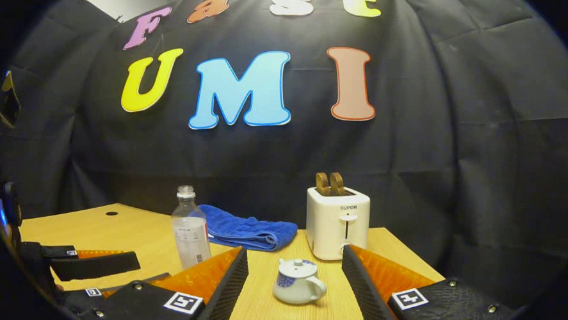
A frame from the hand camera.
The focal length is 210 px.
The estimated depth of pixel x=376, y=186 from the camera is 63.9 centimetres.
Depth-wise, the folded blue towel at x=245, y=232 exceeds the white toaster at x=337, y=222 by 13.2 centimetres.
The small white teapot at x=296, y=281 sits 25.1 centimetres from the camera.
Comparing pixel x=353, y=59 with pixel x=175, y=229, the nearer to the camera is pixel x=175, y=229.
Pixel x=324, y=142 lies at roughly 65.2 centimetres from the camera.
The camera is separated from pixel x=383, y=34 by 65.0 centimetres.
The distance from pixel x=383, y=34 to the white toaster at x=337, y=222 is 86.7 centimetres.
